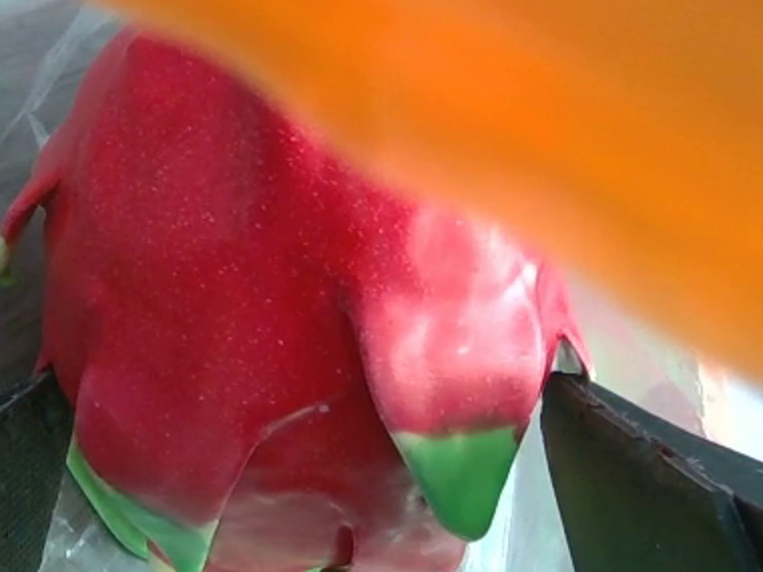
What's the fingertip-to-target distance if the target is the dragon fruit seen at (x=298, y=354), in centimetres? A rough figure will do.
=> 3
